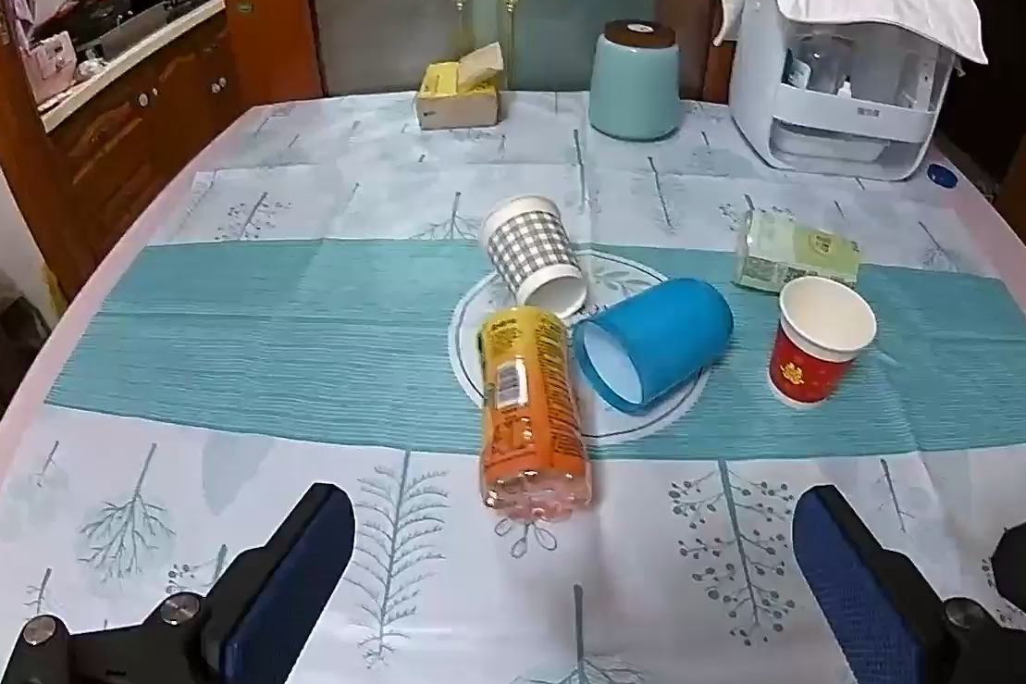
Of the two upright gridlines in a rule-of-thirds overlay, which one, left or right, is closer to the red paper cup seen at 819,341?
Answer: right
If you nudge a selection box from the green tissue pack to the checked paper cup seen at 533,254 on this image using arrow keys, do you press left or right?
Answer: left
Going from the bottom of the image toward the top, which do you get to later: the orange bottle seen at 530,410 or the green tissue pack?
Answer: the green tissue pack
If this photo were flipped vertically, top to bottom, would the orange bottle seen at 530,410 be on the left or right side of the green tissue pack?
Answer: left
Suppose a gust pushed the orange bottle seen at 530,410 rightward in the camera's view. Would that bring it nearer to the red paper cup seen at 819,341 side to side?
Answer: yes
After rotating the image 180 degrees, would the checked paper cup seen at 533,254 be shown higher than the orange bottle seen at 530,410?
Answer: no
